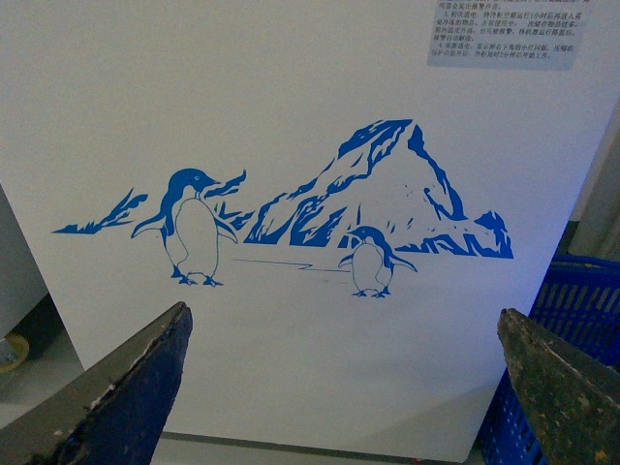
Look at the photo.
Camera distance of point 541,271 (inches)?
It's 14.7 in away.
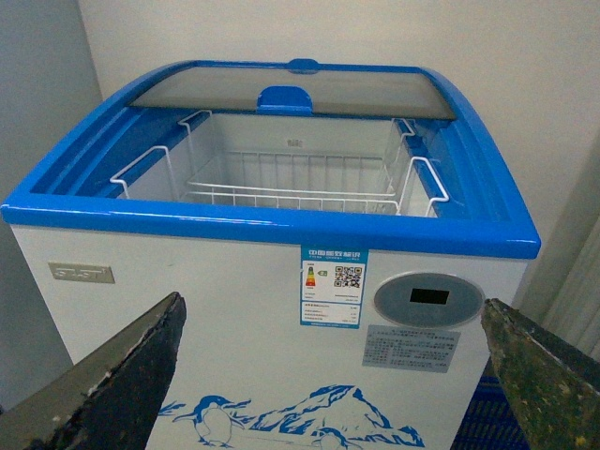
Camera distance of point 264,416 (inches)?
It's 19.6 in away.
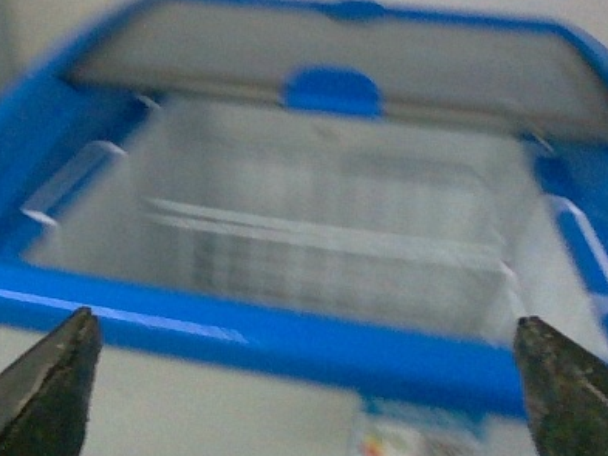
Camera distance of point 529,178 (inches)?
It's 23.6 in away.
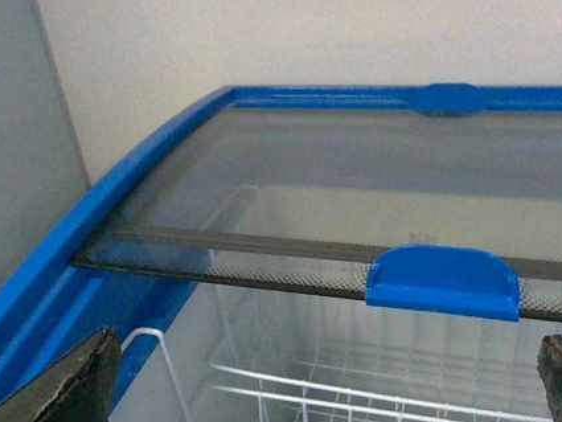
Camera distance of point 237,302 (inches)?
It's 20.8 in away.
